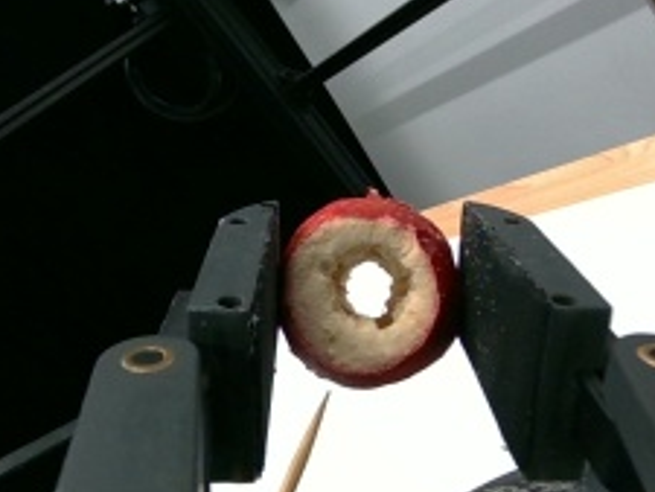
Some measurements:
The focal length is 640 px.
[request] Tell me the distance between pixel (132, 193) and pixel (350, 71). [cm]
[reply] Around 72.1 cm.
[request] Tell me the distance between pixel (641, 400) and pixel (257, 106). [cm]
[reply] Around 151.2 cm.
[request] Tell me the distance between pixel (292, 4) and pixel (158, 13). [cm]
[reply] Around 43.4 cm.
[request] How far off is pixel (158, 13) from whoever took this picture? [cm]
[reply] It's roughly 143.5 cm from the lens.
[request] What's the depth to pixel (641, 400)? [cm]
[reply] Approximately 6.2 cm.
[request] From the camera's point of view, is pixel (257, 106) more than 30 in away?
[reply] Yes
